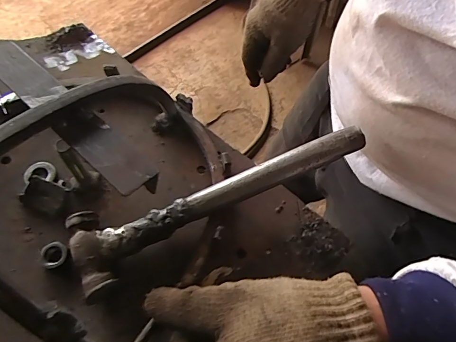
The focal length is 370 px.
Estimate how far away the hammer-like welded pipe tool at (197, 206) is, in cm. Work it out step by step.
Edge pixels: (82, 283), (357, 127)
Physical span across the view ~ 24.4 cm
Span in the image = sqrt((357 - 82)**2 + (283 - 127)**2) = 316 px
Distance = focal length * physical span / span in the image = 370 * 24.4 / 316 = 28.6 cm
